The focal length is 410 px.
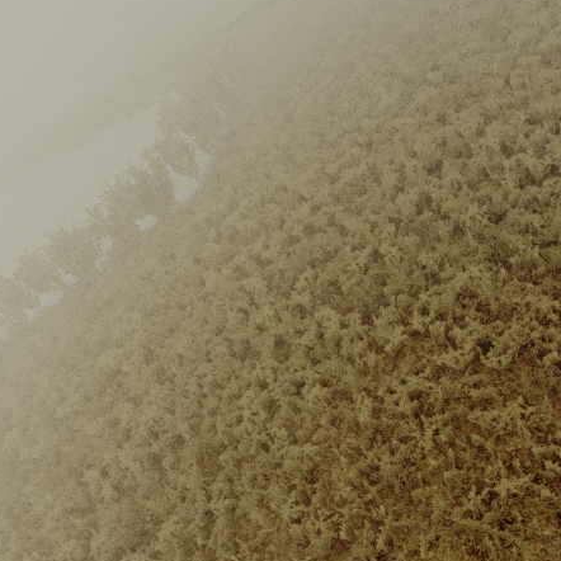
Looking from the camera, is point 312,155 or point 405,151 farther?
point 312,155

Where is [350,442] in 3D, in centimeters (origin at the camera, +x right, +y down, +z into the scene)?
(121, 283, 734)

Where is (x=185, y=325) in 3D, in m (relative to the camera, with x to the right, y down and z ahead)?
(-2.62, 1.22, 11.06)

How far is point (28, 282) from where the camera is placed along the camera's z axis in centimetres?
1683

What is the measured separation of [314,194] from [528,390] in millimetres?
7294

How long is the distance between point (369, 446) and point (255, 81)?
19393mm

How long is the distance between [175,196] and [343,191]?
354 inches

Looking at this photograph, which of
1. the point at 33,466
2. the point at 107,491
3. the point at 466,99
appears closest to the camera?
the point at 107,491

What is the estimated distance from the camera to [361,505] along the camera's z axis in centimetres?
637

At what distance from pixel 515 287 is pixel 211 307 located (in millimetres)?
6792

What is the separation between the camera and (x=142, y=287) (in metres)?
13.3

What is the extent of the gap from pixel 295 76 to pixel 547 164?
1359 cm

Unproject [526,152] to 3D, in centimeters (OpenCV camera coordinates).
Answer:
(558, -293, 955)

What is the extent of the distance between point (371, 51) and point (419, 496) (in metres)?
16.4

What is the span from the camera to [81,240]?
16.7m

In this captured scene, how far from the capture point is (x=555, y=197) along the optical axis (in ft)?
27.0

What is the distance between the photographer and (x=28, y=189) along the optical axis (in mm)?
34688

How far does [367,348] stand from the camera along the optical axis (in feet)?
27.1

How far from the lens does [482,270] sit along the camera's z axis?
26.9 ft

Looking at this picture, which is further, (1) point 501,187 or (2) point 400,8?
(2) point 400,8

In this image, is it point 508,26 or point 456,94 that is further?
point 508,26

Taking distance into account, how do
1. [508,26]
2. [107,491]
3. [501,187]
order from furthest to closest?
[508,26] > [501,187] > [107,491]

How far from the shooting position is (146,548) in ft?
24.4
